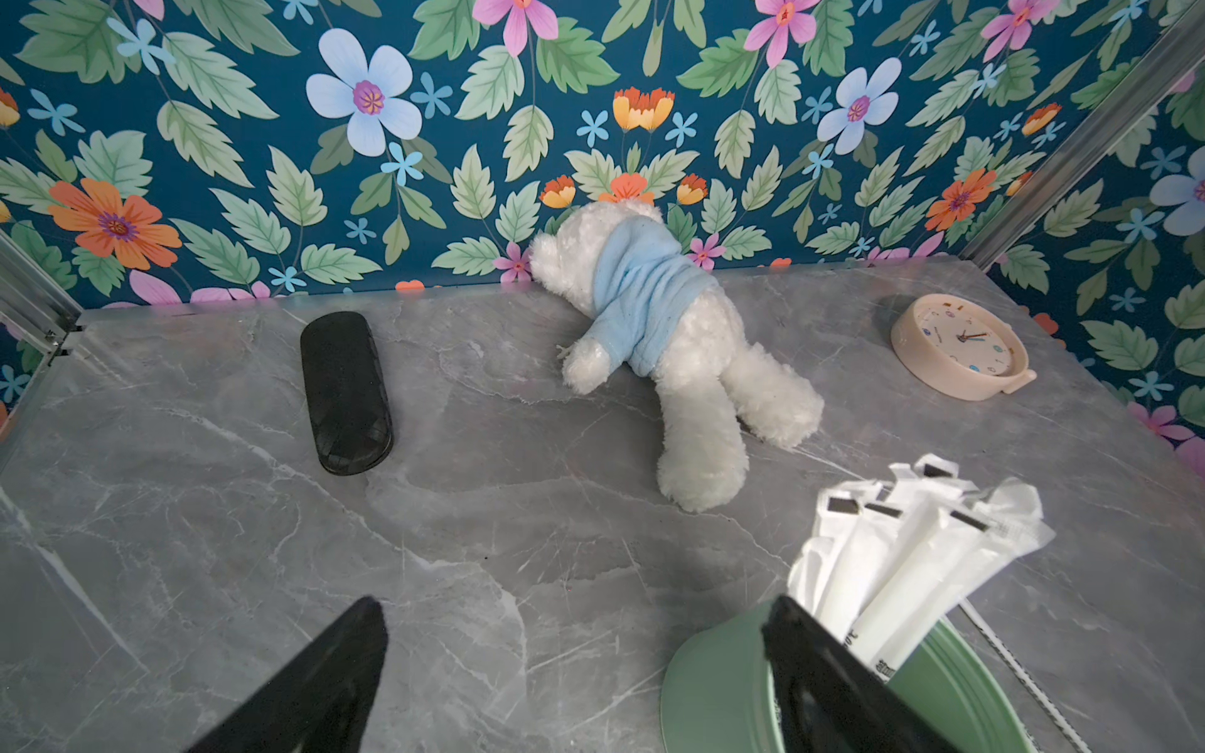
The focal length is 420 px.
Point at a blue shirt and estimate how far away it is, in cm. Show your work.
Pixel: (646, 280)
Edge pixels: (600, 343), (678, 242)
Size in pixels = √((678 - 600)² + (343 - 242)²) = 128 px
Actual size ≈ 11.4 cm
Distance = focal length · actual size / size in pixels = 420 · 11.4 / 128 = 37.4 cm
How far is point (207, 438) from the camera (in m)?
0.361
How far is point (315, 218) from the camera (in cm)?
41.6
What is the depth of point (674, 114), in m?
0.414
